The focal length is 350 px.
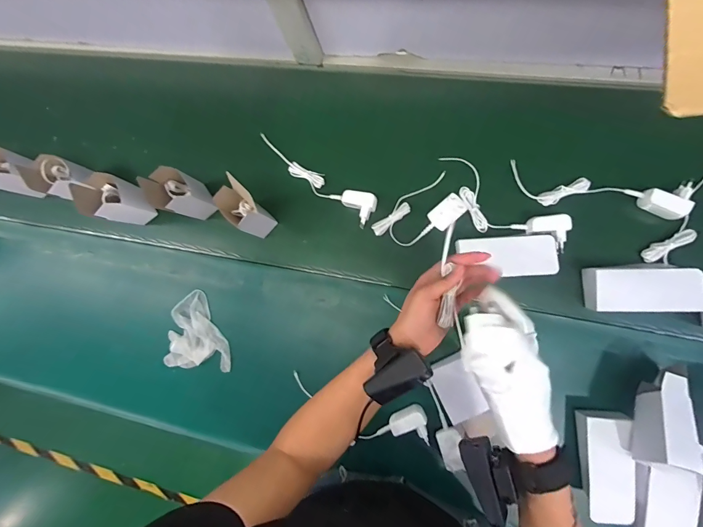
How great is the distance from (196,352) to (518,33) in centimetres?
77.4

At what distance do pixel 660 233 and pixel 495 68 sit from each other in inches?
14.73

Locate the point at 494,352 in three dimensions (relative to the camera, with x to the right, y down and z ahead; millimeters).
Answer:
(134, 84, 326)

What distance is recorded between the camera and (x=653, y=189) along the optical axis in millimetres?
531

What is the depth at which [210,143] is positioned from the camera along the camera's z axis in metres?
0.960

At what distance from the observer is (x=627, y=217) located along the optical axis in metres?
0.575

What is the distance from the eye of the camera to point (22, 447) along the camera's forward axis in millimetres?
1795

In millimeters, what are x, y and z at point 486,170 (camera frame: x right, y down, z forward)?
(247, -170, 635)

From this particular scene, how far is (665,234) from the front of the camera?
0.545 meters

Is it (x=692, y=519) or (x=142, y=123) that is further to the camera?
(x=142, y=123)

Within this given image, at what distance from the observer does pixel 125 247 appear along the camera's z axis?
743 mm

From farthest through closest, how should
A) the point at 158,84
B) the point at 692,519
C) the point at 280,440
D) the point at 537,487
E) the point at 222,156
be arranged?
the point at 222,156 > the point at 158,84 > the point at 692,519 > the point at 280,440 > the point at 537,487

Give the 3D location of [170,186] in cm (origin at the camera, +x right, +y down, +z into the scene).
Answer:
(-32.8, -14.0, 63.0)

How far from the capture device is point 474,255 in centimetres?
40.4

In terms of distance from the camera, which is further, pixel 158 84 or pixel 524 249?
pixel 158 84

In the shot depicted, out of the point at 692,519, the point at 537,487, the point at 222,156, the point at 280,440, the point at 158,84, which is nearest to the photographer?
the point at 537,487

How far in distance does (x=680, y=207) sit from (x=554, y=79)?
0.269 metres

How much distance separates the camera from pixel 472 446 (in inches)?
13.10

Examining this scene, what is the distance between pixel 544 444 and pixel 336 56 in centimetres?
69.6

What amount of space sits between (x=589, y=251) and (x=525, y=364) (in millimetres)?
370

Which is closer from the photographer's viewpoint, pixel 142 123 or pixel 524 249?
pixel 524 249

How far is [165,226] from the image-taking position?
744 mm

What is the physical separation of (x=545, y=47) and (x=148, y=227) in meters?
0.795
